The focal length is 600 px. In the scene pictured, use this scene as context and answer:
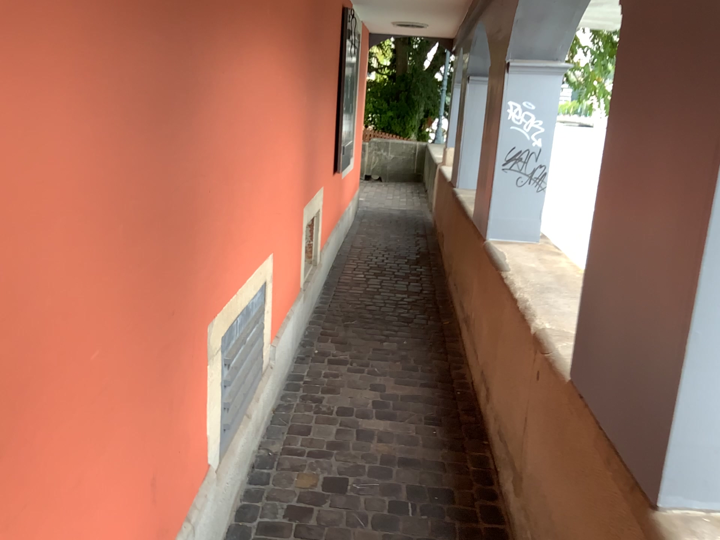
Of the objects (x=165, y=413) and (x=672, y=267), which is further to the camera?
(x=165, y=413)

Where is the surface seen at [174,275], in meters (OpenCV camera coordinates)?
(-0.42, 0.01, 1.41)

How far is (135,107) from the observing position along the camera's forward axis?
1108 mm

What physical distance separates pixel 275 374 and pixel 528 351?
4.68 ft

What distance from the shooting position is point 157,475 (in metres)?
1.39

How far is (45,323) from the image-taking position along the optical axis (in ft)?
2.82

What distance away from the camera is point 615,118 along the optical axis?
1393 mm

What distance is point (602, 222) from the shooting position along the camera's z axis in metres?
1.43

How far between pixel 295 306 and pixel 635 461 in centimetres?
277

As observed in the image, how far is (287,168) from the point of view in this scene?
2844mm

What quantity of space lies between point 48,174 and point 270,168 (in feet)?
5.26

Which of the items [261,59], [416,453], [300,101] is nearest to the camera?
[261,59]

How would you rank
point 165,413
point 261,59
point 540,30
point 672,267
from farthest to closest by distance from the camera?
1. point 540,30
2. point 261,59
3. point 165,413
4. point 672,267

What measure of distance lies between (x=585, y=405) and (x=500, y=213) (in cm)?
194

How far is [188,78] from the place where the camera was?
137 cm

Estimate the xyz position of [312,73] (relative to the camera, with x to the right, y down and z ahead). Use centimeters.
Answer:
(-24, -111, 337)

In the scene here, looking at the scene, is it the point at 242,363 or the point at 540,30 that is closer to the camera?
the point at 242,363

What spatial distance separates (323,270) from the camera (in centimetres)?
495

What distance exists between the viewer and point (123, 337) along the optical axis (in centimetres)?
114

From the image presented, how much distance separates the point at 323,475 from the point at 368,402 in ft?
2.10

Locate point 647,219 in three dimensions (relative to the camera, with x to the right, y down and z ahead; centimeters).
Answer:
(57, -10, 118)

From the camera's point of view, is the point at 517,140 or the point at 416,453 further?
the point at 517,140

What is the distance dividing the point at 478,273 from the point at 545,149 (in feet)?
2.43
